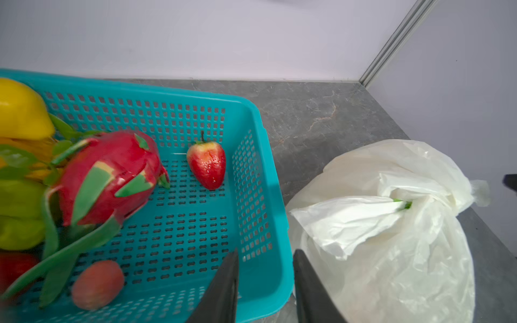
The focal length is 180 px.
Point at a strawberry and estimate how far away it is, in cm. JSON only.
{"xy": [206, 165], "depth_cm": 28.4}
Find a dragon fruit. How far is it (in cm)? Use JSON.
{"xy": [109, 173], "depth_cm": 19.0}
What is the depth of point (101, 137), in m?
0.213
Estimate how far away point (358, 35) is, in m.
0.580
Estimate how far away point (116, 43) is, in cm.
36.4
